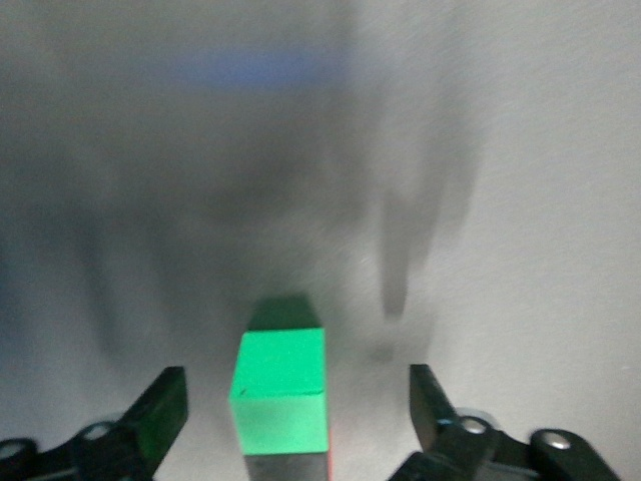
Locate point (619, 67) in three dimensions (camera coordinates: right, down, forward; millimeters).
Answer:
(92, -55, 120)

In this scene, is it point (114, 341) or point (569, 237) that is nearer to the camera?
point (569, 237)

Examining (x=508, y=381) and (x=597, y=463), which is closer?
(x=597, y=463)

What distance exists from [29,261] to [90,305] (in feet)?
0.097

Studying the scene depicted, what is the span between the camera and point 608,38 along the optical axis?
11.6cm

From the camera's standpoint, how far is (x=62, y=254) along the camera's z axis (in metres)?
0.156

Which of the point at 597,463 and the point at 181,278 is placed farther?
the point at 181,278

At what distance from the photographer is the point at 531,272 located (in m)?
0.159

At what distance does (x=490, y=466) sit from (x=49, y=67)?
0.172 metres

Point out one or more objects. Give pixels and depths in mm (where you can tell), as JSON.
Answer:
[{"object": "black cube", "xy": [286, 468]}, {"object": "green cube", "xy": [280, 390], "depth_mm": 138}]

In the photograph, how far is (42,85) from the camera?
0.409 feet

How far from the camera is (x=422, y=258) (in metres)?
0.156

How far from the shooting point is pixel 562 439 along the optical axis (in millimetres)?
95

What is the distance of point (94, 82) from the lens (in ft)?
0.406

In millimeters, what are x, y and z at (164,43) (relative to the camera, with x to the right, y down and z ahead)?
(-49, -62, 118)

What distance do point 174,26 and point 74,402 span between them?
0.639 ft

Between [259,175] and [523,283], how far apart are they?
116 millimetres

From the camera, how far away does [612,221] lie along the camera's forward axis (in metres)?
0.147
